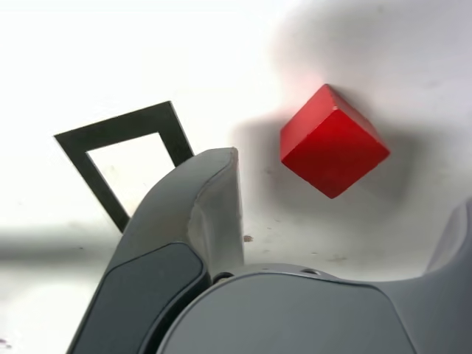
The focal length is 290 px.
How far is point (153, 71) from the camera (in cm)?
17.5
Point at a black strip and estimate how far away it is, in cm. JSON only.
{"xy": [158, 118], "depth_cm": 19.3}
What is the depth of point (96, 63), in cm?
17.7
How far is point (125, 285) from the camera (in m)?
0.066
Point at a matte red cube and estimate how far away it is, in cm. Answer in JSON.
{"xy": [332, 145], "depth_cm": 14.5}
